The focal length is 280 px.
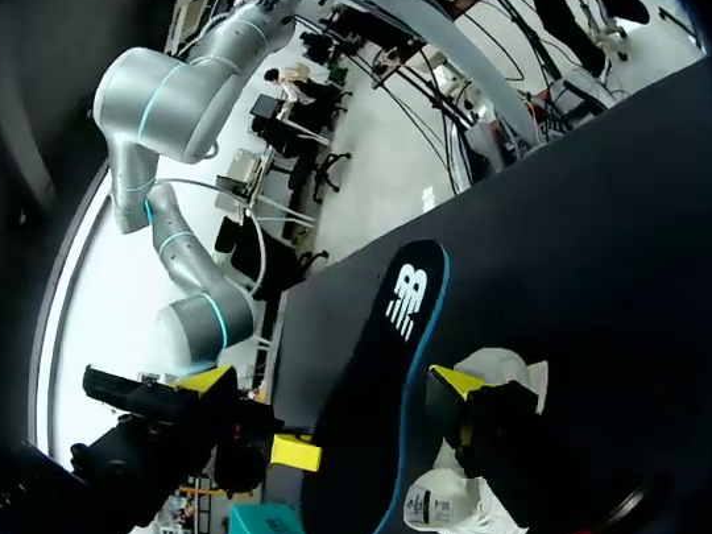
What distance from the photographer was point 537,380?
0.244 m

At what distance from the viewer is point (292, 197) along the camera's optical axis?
3759 millimetres

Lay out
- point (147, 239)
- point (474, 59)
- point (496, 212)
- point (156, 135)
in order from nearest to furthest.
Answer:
point (156, 135)
point (496, 212)
point (474, 59)
point (147, 239)

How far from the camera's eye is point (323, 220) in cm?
295.6

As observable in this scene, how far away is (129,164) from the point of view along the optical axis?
0.296 meters

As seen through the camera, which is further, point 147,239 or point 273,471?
point 147,239

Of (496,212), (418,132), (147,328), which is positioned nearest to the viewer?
(496,212)

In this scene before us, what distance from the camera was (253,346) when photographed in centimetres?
297.1

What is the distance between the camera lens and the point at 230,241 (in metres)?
1.896

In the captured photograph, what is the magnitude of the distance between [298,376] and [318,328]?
152 mm

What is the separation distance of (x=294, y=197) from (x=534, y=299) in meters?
3.796

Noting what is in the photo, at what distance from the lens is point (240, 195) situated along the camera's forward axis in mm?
3073

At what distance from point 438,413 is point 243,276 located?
231.8 centimetres

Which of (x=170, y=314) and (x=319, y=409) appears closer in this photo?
(x=170, y=314)

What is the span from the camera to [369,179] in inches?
94.53

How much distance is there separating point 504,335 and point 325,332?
458 mm

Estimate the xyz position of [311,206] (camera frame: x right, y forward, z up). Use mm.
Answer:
(-546, 3391, 758)

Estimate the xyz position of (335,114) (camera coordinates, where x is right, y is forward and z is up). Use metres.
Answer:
(-0.285, 3.900, 2.400)

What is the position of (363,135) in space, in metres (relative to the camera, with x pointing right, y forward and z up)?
(0.099, 2.839, 1.454)

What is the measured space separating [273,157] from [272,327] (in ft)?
7.033

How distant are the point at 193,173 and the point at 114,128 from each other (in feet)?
11.477

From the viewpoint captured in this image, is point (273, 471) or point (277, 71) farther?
point (277, 71)

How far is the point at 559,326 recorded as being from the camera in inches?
9.99
